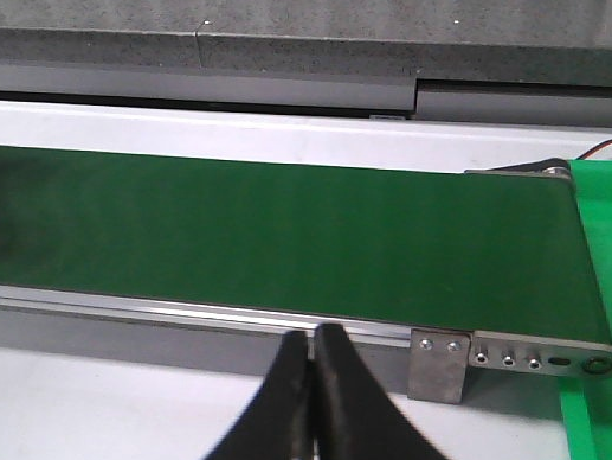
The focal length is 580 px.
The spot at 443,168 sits 57.1 centimeters from the camera.
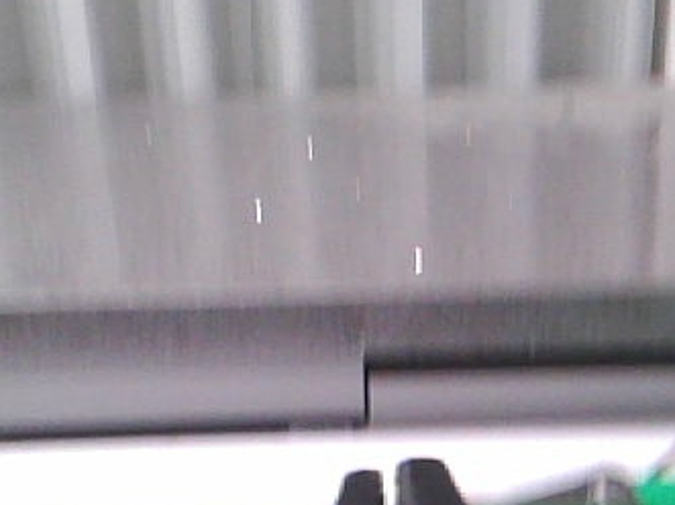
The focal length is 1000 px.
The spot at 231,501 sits 56.2 centimeters from the camera.
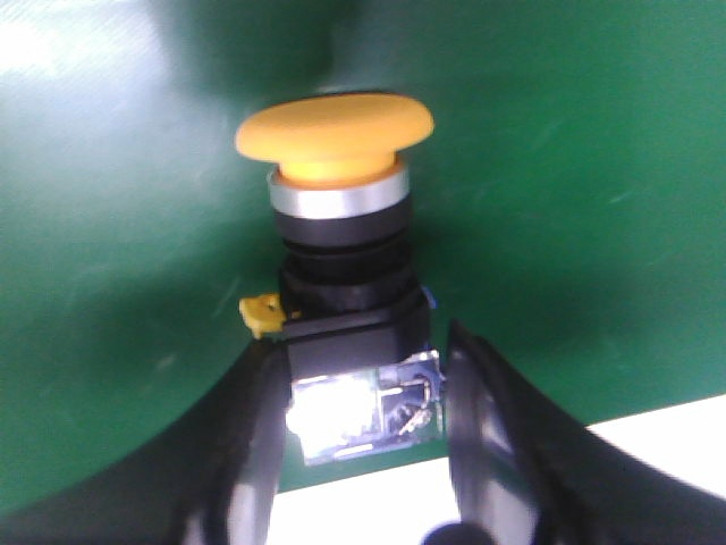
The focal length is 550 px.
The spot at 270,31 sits 11.7 centimeters from the camera.
